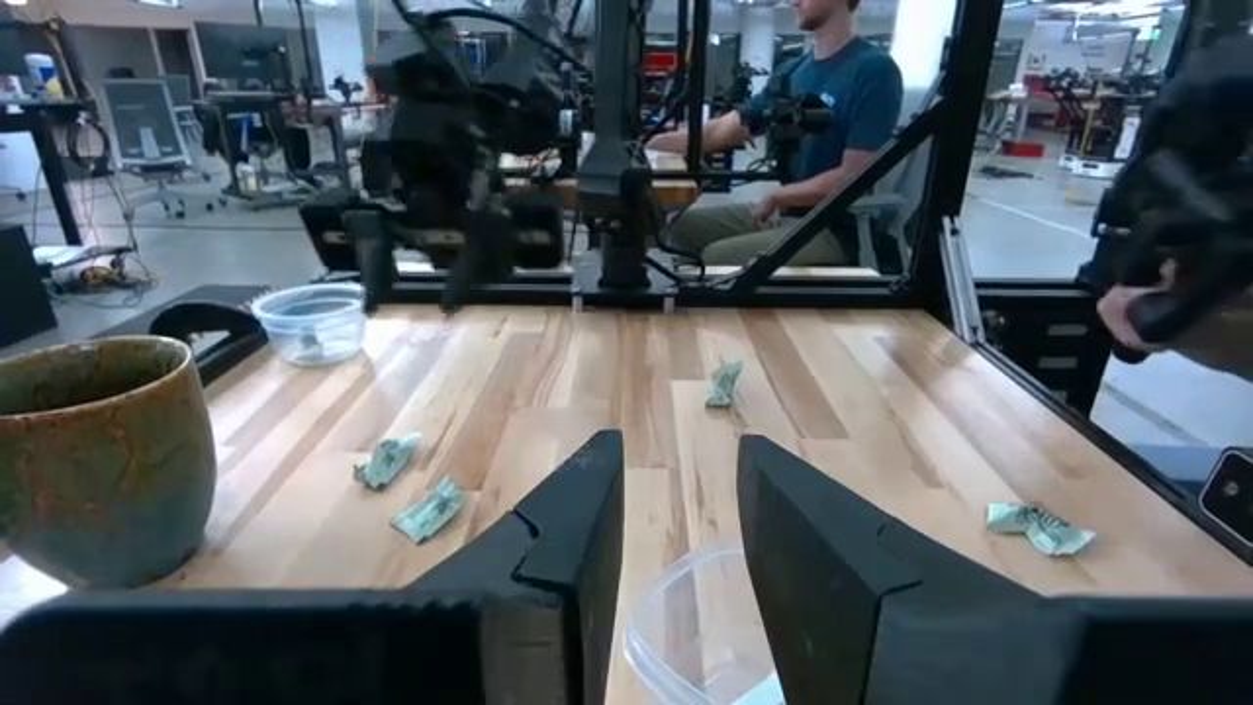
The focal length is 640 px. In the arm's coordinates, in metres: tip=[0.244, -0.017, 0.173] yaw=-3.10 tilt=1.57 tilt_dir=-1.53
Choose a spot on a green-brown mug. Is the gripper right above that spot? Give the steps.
Green-brown mug: at (106, 431)
Going straight down, the gripper lands: below the picture
Gap right in the picture ≈ -0.248 m
Gap up in the picture ≈ 0.158 m
Picture right, in the arm's axes = (cos(yaw), sin(yaw)) = (cos(-3.10), sin(-3.10)) = (-0.999, -0.042)
Picture up, in the arm's axes = (-sin(yaw), cos(yaw)) = (0.042, -0.999)
Move = gap right * picture right + gap up * picture up = -0.248 * (-0.999, -0.042) + 0.158 * (0.042, -0.999) = (0.254, -0.147) m
Goal = tip + move = (0.244, -0.017) + (0.254, -0.147) = (0.498, -0.164) m
Distance to move = sqrt(0.254^2 + (-0.147)^2) = 0.293 m
Lined up (within 0.02 m)? 0.293 >= 0.02, so no
